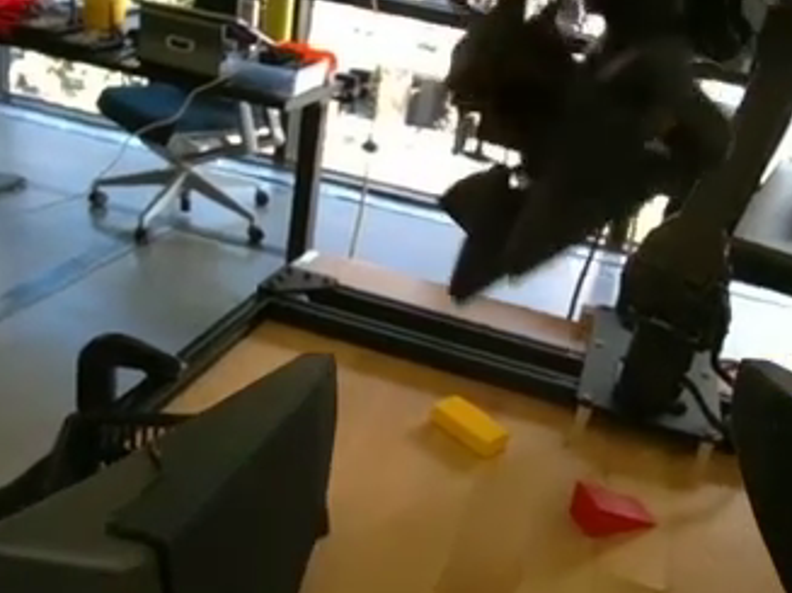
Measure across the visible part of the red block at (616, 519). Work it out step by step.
Real size ≈ 5.4 cm
Edge pixels: (573, 501), (640, 529)
Apparent size = √((640 - 573)² + (529 - 501)²) = 73 px
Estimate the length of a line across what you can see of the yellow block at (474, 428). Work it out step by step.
Real size ≈ 6.9 cm
Edge pixels: (436, 402), (503, 449)
Apparent size = √((503 - 436)² + (449 - 402)²) = 82 px
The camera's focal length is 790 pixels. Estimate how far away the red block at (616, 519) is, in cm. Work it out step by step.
Depth = focal length · real size / apparent size = 790 · 5.4 / 73 = 58.4 cm
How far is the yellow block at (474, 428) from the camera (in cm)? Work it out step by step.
Depth = focal length · real size / apparent size = 790 · 6.9 / 82 = 66.5 cm
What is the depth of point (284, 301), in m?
0.77
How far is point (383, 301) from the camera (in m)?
0.80
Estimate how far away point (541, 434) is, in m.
0.67
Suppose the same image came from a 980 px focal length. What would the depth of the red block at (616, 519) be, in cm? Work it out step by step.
Depth = focal length · real size / apparent size = 980 · 5.4 / 73 = 72.5 cm
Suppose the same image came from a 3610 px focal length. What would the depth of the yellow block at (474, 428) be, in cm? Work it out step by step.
Depth = focal length · real size / apparent size = 3610 · 6.9 / 82 = 303.8 cm
